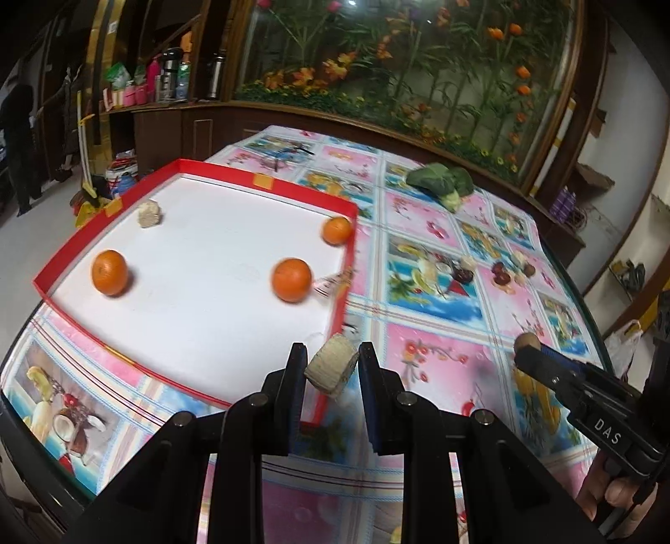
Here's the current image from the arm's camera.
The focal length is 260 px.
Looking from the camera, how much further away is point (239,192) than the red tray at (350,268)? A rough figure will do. 87 mm.
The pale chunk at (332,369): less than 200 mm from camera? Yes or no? Yes.
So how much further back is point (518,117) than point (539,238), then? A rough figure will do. 375 mm.
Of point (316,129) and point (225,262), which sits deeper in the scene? Point (316,129).
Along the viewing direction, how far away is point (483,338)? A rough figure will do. 233 mm.
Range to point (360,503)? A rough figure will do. 111 mm.
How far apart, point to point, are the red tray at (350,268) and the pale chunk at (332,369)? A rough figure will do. 124 mm.
